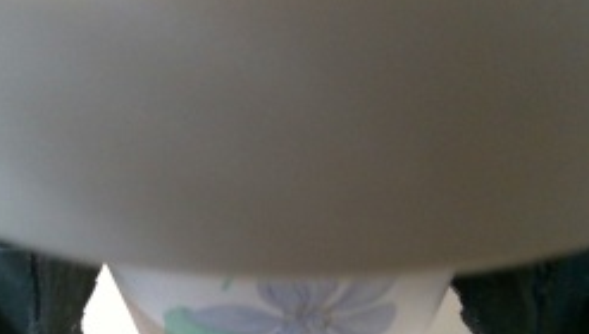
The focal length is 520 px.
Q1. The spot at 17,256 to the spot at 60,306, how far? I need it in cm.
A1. 1.1 centimetres.

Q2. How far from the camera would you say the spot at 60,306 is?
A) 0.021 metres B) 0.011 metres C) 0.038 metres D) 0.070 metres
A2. D

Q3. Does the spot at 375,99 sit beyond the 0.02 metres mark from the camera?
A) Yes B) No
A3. A

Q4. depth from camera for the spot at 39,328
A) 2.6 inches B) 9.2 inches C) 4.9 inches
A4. A

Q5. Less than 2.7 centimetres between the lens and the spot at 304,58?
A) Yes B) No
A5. B

